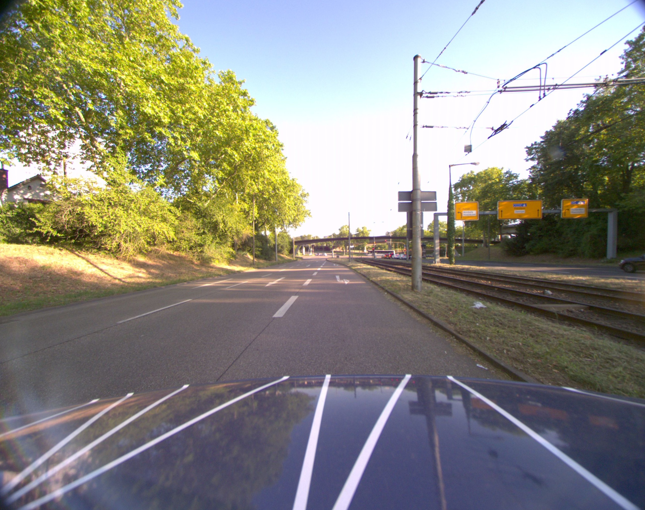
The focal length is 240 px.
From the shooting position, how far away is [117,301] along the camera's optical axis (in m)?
10.1

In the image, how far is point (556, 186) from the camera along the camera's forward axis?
102ft

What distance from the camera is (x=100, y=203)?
15.4m

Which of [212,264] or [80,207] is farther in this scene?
[212,264]

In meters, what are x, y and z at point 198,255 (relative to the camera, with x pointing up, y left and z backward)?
(-0.10, 12.28, -23.89)

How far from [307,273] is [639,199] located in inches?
1287

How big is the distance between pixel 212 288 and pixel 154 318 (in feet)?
19.5

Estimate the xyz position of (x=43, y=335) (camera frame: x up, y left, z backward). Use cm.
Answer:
(-187, 645, -564)

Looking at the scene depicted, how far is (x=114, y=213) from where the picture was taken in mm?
14031

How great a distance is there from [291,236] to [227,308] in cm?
6318

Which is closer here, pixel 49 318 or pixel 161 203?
pixel 49 318

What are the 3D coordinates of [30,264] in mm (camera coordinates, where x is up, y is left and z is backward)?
(-479, 13893, -11635)

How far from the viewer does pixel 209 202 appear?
85.8 ft

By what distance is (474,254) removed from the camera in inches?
2070

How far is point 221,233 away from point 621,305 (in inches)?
1117

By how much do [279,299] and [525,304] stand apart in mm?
8146

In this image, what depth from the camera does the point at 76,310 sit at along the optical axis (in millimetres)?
8558

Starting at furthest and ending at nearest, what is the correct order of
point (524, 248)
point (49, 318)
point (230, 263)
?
point (524, 248), point (230, 263), point (49, 318)

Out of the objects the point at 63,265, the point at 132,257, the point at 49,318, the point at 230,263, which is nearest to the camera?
the point at 49,318

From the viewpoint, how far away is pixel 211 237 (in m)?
25.6

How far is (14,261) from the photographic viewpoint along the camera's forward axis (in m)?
11.4

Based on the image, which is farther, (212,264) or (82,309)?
(212,264)

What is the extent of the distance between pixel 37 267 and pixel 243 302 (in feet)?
36.2
